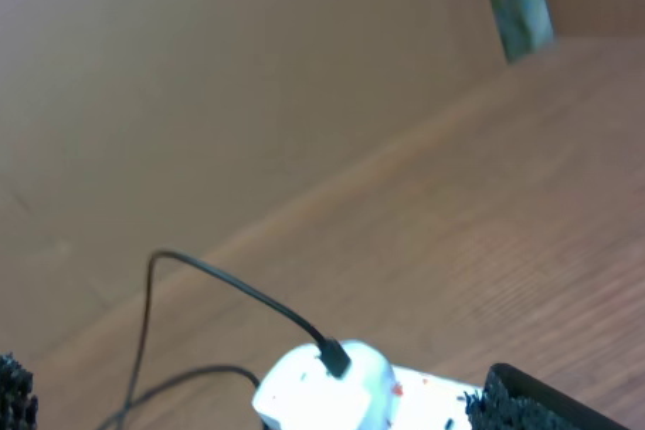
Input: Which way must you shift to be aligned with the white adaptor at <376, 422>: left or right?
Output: right
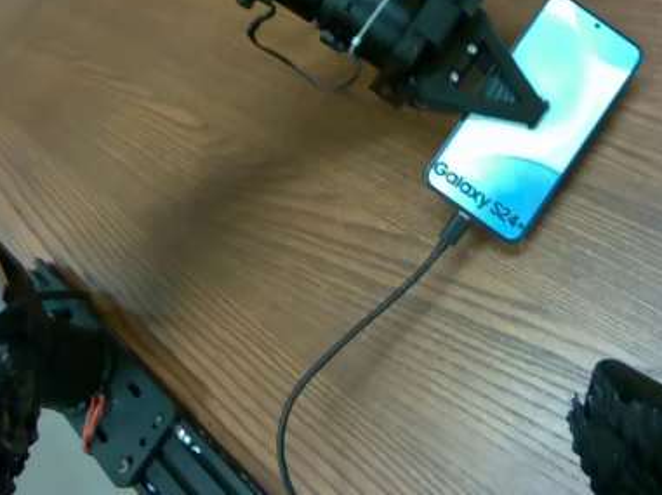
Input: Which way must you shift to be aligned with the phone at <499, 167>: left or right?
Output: right
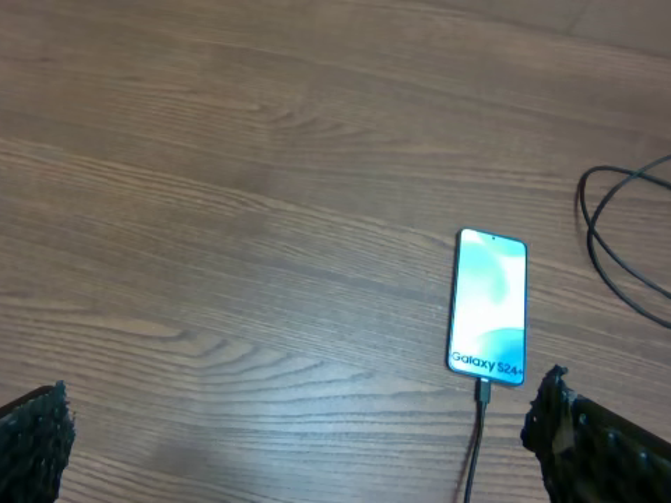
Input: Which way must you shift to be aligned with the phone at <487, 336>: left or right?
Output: right
